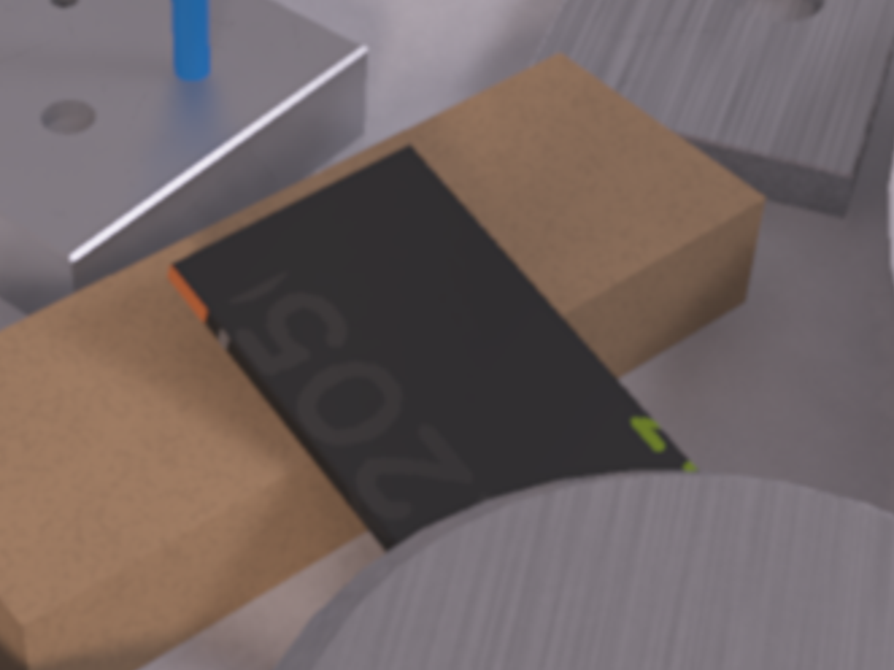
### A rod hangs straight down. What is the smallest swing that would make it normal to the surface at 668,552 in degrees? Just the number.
0

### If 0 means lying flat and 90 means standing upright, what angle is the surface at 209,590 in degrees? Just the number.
90

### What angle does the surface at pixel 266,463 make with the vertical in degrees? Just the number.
90

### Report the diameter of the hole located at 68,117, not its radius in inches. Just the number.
0.4

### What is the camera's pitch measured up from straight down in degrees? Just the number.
46

